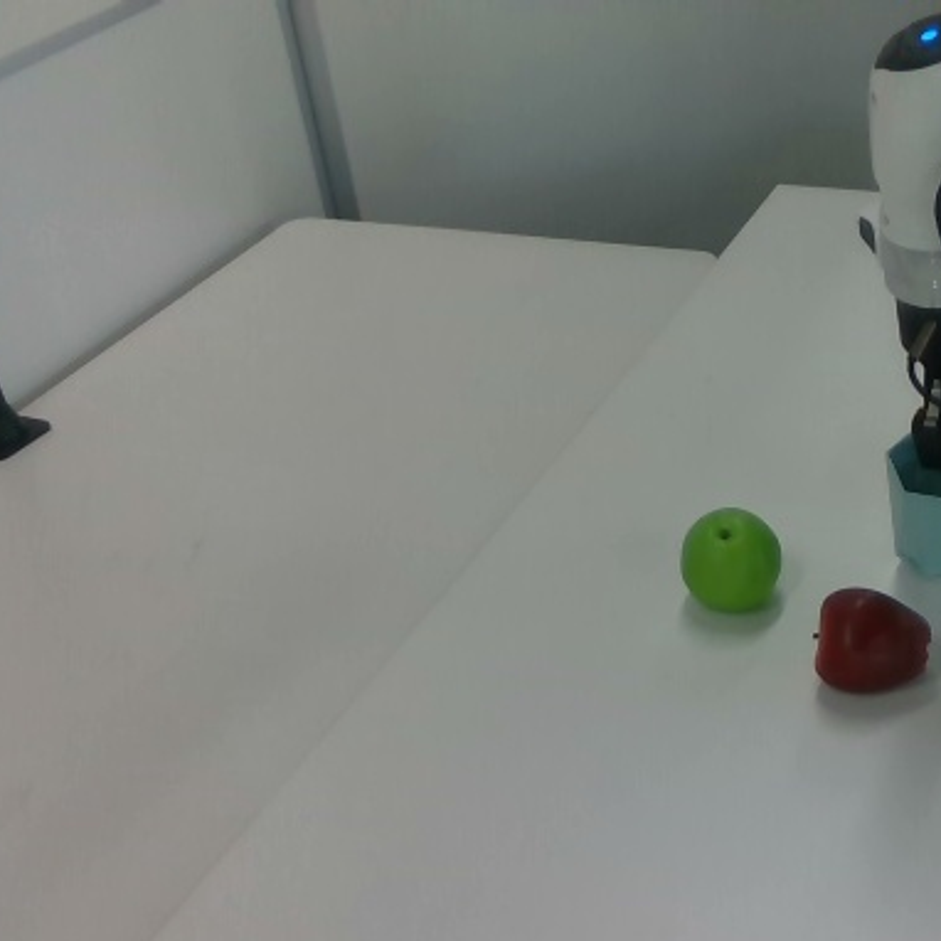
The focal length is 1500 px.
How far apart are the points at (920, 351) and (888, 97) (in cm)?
19.7
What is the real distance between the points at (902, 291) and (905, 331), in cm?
4.5
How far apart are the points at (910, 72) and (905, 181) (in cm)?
7.2
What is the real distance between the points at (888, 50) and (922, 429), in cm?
27.0
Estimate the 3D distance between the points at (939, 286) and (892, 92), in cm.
14.1
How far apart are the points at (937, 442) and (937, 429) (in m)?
0.02
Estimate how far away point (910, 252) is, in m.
1.01
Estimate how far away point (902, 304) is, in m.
1.07
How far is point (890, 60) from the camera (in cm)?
93.8
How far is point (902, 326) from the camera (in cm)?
107.8
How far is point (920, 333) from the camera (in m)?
1.06
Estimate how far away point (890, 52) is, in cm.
94.3
